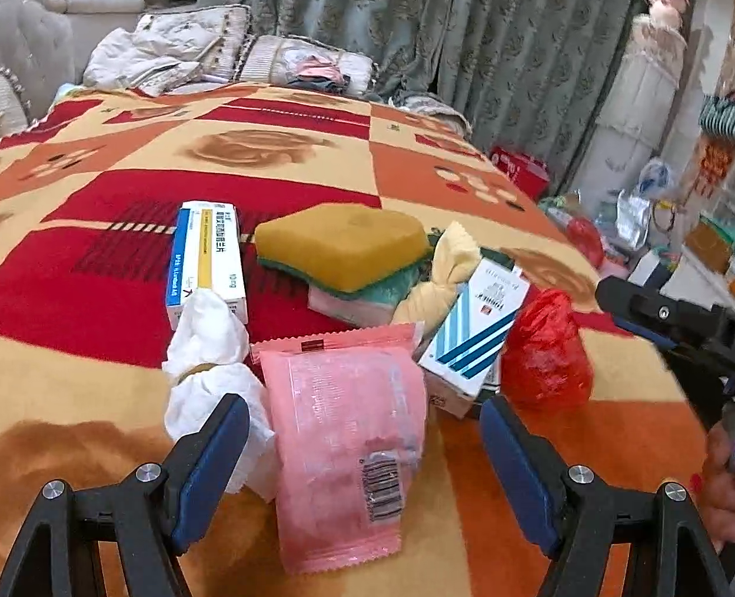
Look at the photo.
[INFO] front-most of the red plastic bag at <545, 350>, the spot at pixel <309, 497>: The spot at pixel <309, 497>
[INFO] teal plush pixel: Teal plush not found
[INFO] the pink plastic wrapper range from camera: 0.121 m
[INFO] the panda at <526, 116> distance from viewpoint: Not in this picture
[INFO] blue-striped carton position in the image: <478, 327>
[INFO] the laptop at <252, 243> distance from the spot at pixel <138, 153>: No laptop visible
[INFO] the crumpled white tissue depth value: 0.120 m
